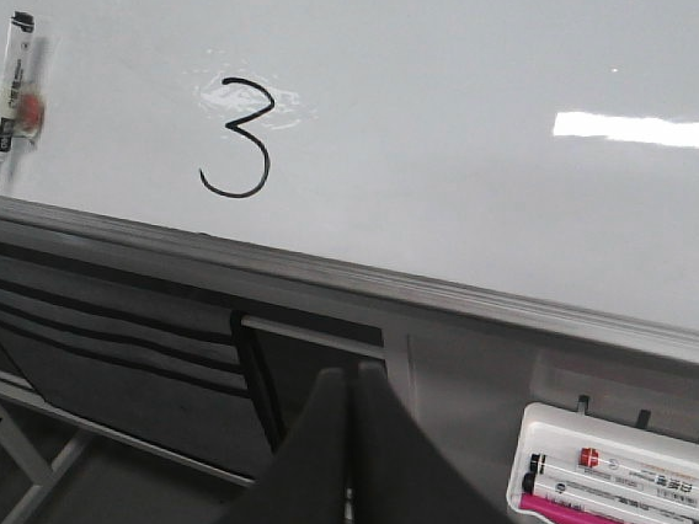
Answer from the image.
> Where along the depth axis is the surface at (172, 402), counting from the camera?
~26.3 inches
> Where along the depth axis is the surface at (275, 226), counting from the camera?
~16.0 inches
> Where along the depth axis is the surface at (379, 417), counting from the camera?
~3.6 inches
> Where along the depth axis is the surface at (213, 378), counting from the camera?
~23.5 inches
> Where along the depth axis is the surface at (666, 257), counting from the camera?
~12.5 inches
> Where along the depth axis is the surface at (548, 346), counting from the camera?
~14.0 inches
